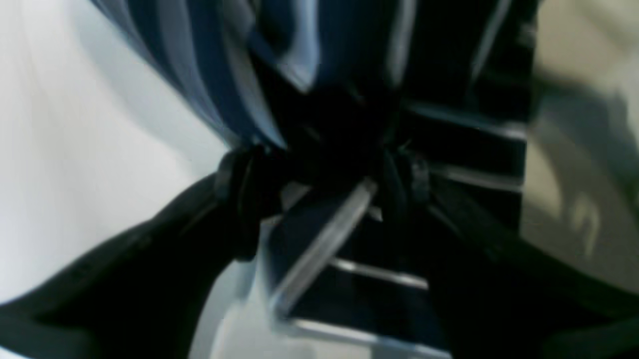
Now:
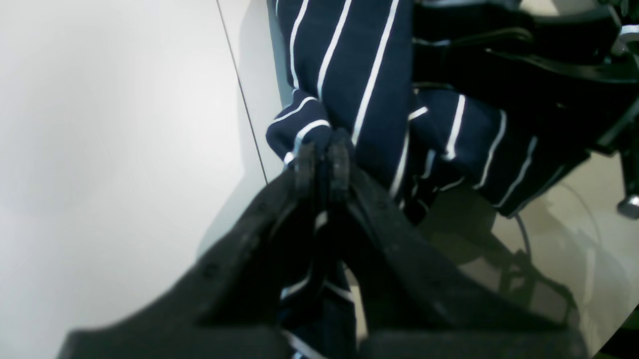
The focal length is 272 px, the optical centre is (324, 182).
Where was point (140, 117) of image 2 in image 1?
out of view
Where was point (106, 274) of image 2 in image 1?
out of view
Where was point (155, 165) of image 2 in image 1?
out of view
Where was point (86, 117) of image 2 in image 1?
out of view
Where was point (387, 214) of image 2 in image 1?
on the gripper
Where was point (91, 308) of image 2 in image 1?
out of view
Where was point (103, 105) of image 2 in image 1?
out of view
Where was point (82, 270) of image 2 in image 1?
out of view
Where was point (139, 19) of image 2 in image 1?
out of view
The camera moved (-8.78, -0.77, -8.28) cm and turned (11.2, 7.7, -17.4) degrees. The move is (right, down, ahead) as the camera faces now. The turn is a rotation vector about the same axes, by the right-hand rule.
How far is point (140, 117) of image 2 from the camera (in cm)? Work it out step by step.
Match in image 1: out of view, so can't triangulate
Depth ≈ 18.2 cm
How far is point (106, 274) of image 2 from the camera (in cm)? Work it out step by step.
Match in image 1: out of view, so can't triangulate
Depth ≈ 15.2 cm
